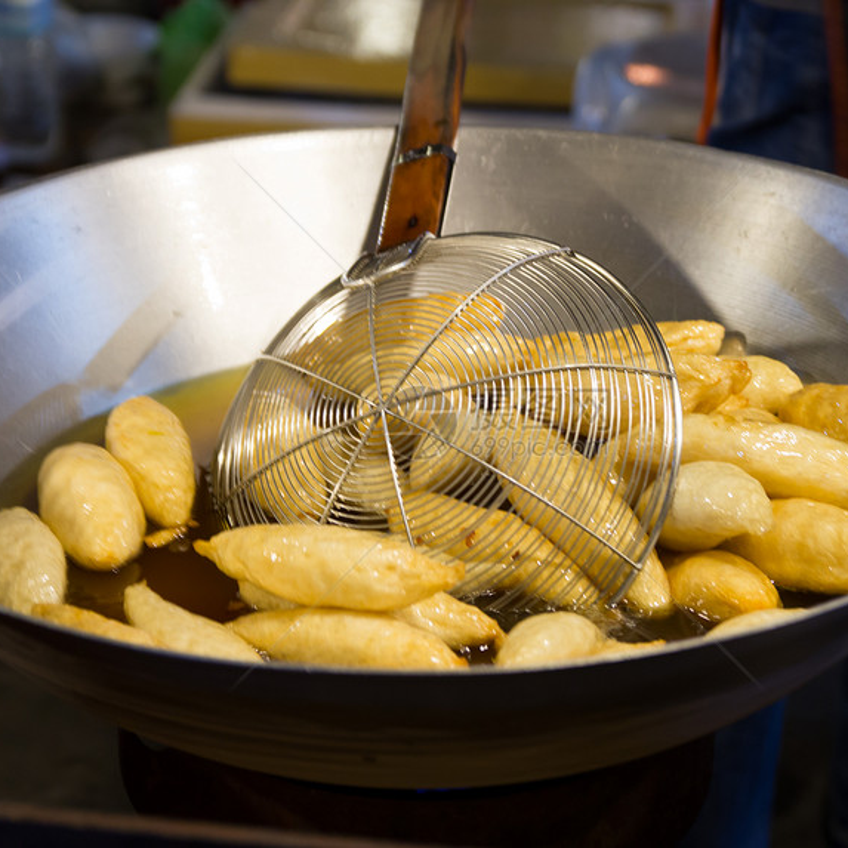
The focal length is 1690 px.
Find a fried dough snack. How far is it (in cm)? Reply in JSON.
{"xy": [418, 616], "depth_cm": 75.7}
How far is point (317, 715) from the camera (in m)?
0.611
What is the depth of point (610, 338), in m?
0.905
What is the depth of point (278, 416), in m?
0.881
